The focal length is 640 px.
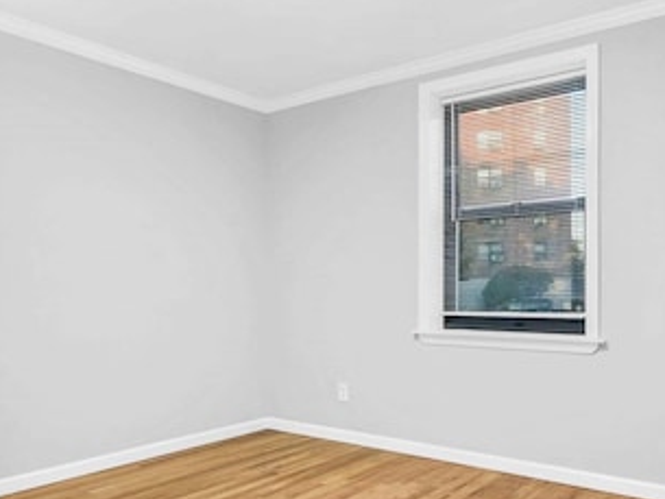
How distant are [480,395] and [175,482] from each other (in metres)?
1.99

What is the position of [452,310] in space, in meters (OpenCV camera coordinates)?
(0.85, 0.44, 4.47)

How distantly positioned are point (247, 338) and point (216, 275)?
0.60m

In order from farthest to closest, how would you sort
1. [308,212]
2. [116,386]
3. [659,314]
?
[308,212]
[116,386]
[659,314]

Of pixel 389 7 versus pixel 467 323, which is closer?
pixel 389 7

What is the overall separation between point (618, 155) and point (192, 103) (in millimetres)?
2973

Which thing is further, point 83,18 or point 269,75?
point 269,75

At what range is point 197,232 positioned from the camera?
479cm

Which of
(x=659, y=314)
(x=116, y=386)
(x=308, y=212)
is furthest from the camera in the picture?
(x=308, y=212)

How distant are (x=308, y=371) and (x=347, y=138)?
1854 mm

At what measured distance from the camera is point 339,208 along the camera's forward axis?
4931 mm

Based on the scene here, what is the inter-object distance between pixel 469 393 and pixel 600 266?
118cm

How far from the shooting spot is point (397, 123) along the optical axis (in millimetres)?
4634

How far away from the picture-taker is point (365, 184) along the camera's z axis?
479 cm

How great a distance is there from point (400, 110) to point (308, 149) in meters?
0.87

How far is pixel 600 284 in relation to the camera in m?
3.65

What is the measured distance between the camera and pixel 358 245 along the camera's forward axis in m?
4.81

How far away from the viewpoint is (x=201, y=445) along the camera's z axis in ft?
15.4

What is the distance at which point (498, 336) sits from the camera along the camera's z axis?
13.3 feet

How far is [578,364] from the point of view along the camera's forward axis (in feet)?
12.1

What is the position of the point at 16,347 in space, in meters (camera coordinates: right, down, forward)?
(-1.84, 0.58, 3.73)

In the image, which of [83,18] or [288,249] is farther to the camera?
[288,249]

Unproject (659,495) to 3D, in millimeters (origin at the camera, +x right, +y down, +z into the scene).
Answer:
(1774, 1337, 3361)
